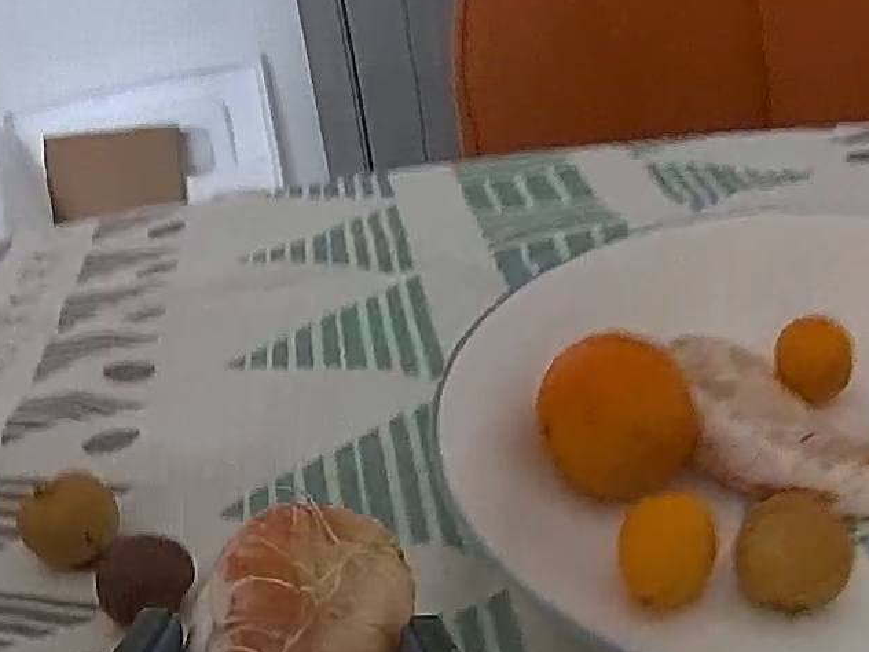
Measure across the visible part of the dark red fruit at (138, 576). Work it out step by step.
Actual size ≈ 2.5 cm
Edges: (97, 591), (192, 558)
Size in pixels = √((192 - 97)² + (591 - 558)²) = 101 px
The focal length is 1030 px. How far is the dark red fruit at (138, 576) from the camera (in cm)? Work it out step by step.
Depth = focal length × actual size / size in pixels = 1030 × 2.5 / 101 = 25.5 cm
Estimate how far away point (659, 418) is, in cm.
23.5
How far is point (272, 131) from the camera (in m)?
1.68
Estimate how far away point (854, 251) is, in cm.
28.6
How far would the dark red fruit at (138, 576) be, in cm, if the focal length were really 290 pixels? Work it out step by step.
Depth = focal length × actual size / size in pixels = 290 × 2.5 / 101 = 7.2 cm
